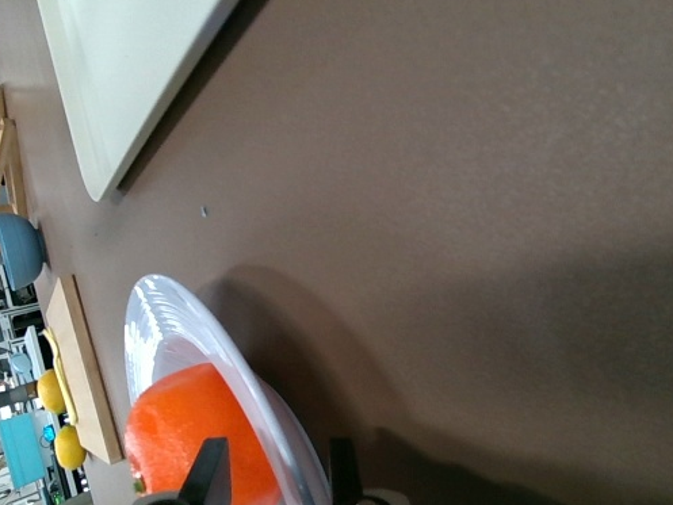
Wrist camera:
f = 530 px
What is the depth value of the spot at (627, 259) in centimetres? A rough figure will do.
around 10 centimeters
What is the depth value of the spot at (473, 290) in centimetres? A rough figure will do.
around 13 centimeters
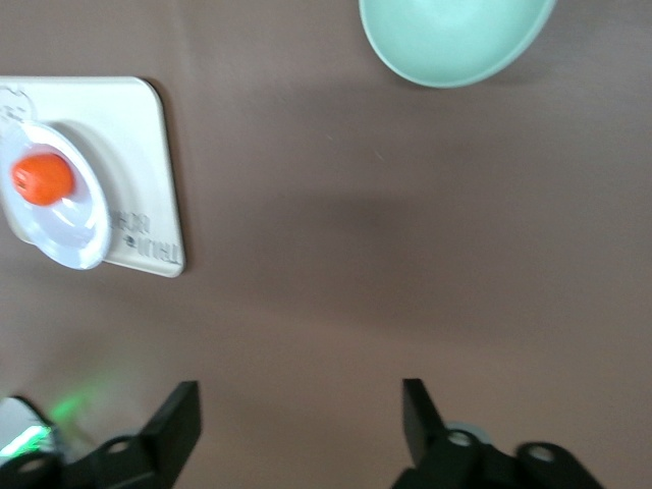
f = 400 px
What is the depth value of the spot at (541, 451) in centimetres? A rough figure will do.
around 10 centimeters
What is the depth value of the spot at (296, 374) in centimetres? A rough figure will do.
around 55 centimeters
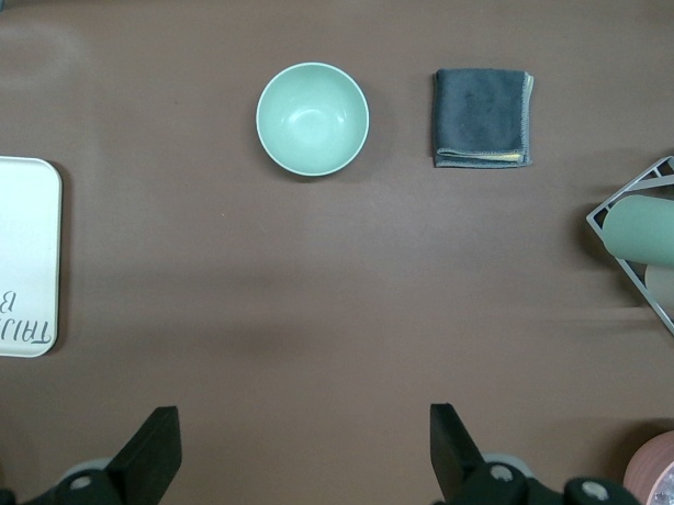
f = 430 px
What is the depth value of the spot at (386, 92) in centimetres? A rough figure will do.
around 56 centimeters
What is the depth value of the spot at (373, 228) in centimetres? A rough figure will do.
around 57 centimeters
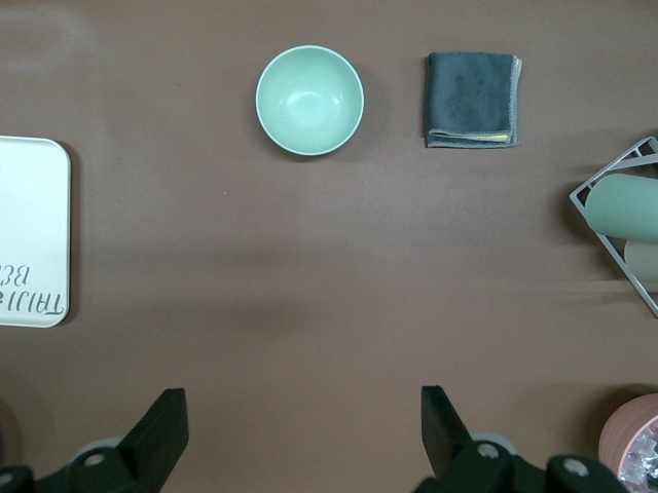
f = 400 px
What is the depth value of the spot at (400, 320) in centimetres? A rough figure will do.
around 57 centimeters
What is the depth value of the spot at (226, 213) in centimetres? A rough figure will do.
around 56 centimeters
